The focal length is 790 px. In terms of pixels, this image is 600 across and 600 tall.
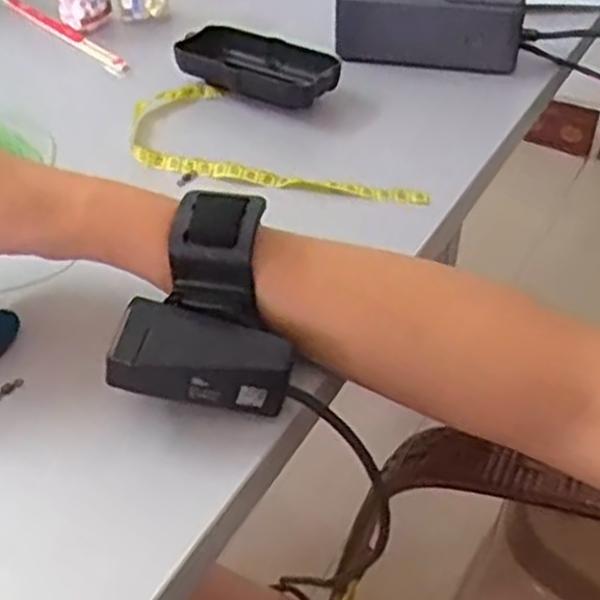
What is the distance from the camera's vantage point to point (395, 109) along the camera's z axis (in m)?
0.530

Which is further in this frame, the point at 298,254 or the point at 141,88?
the point at 141,88

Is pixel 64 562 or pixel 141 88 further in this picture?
pixel 141 88

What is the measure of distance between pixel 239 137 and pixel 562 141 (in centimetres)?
103.6

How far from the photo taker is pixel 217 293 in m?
0.327

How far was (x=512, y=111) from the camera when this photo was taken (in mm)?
546

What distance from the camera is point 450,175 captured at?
55.4 cm

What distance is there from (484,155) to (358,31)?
12.5cm

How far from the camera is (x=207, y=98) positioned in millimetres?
517

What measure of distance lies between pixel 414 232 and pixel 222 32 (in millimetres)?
194

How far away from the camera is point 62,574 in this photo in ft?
0.972

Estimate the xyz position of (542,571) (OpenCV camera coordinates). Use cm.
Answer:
(18.9, 21.1, 62.2)

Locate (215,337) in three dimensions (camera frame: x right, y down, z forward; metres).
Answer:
(-0.033, 0.015, 0.316)

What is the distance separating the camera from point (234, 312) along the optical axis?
323 mm

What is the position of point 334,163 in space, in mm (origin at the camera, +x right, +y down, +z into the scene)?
(23, -91, 523)

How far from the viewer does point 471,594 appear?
2.350 ft

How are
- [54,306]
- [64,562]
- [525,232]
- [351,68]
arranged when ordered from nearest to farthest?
1. [64,562]
2. [54,306]
3. [351,68]
4. [525,232]

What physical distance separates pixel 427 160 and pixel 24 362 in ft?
1.028

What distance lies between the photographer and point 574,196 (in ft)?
5.105

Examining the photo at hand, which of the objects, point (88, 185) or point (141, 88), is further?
point (141, 88)

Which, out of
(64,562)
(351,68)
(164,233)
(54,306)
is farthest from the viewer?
(351,68)

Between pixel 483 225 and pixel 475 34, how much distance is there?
1.161 meters

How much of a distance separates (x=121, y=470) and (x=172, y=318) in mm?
63
